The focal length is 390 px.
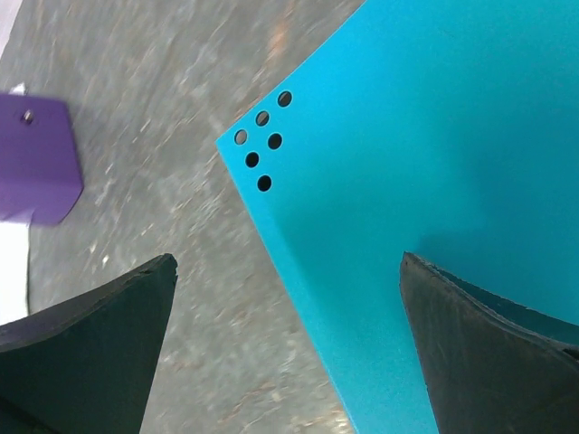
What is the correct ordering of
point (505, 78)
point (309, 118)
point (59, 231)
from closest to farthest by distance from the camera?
point (505, 78), point (309, 118), point (59, 231)

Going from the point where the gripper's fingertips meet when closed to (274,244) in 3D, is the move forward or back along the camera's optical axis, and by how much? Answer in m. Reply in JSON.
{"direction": "forward", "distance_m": 0.036}

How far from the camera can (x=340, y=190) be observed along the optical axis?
0.167 m

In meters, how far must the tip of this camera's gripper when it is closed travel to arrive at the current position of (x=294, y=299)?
0.035

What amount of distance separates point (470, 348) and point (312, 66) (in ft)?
0.446

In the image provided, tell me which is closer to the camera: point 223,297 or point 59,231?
point 223,297

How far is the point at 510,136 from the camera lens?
0.132 m

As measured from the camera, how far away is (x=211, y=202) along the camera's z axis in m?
0.239

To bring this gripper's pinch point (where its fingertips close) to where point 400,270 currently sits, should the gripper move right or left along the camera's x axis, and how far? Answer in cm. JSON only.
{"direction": "right", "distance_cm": 4.5}

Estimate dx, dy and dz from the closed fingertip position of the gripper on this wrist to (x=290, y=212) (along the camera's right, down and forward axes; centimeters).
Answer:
(0.1, -2.0, 3.1)

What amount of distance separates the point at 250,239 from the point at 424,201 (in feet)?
0.338

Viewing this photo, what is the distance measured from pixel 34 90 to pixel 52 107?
87 millimetres

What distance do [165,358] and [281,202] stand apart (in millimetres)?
160

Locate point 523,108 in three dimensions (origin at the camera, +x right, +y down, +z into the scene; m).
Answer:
(0.078, -0.036, 0.130)

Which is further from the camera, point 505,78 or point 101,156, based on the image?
point 101,156

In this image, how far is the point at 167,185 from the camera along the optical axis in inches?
10.50

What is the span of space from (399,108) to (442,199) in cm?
4.0

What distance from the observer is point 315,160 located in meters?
0.175

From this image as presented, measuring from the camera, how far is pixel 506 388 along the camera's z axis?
0.078m

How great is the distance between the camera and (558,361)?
6.2cm

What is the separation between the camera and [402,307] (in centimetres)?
15.2

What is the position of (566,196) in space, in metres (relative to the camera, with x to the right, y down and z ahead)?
(0.088, -0.006, 0.122)

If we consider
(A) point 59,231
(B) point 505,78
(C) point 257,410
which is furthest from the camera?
(A) point 59,231

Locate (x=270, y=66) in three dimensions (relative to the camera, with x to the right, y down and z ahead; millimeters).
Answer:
(-10, -80, 208)

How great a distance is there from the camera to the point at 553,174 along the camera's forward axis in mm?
125

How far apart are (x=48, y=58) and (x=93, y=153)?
0.148 meters
